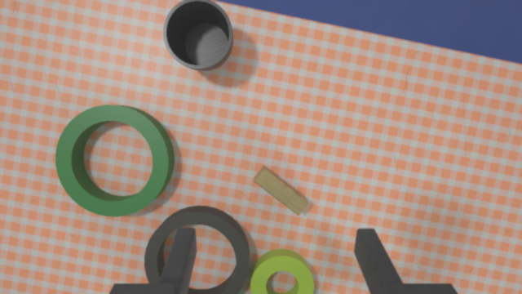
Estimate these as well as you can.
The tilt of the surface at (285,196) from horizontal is 0 deg.
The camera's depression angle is 85 deg.
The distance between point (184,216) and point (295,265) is 0.12 meters.
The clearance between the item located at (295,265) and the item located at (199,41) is 0.19 meters.
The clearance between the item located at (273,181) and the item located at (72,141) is 0.08 meters.
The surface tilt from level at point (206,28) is 1 deg.
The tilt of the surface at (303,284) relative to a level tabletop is 0 deg.
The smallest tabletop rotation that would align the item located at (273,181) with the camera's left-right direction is 38 deg.
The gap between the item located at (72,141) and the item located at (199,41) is 0.06 meters.
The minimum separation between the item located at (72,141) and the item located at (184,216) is 0.02 meters.
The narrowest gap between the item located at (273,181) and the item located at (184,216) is 0.05 meters.
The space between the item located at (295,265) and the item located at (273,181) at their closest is 0.04 meters.
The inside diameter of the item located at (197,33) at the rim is 0.05 meters.
